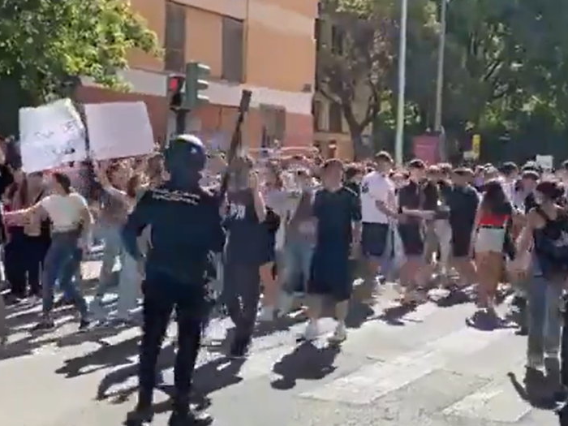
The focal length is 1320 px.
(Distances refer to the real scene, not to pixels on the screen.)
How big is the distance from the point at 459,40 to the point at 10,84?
34.7m

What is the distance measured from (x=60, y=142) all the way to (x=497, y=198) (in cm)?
504

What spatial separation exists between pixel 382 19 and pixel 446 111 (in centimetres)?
465

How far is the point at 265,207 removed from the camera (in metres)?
12.0

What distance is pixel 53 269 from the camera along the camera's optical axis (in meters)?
12.9

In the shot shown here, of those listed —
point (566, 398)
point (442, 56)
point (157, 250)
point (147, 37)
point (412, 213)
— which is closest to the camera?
point (157, 250)

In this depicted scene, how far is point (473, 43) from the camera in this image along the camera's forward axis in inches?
2187

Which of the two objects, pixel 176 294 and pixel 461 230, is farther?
pixel 461 230

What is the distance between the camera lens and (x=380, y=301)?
16261 mm

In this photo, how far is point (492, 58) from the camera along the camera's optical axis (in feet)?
186

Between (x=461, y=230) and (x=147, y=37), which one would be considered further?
(x=147, y=37)

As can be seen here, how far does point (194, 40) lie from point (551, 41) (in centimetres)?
2355

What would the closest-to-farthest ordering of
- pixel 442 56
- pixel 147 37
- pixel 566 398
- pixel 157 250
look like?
pixel 157 250
pixel 566 398
pixel 147 37
pixel 442 56

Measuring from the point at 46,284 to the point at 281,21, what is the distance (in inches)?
1201

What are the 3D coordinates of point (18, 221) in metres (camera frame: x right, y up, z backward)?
(-2.74, -0.09, -13.60)

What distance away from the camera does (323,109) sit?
57056mm

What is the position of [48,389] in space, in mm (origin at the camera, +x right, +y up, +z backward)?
(-1727, -1296, -9672)

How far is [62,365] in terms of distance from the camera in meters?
10.8

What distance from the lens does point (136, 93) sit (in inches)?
1327

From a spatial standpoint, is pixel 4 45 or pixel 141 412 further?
pixel 4 45

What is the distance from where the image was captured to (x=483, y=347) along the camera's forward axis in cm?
1273

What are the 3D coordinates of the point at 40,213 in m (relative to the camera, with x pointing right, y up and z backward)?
(-2.42, 0.00, -13.09)

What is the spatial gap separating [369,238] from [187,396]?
25.7ft
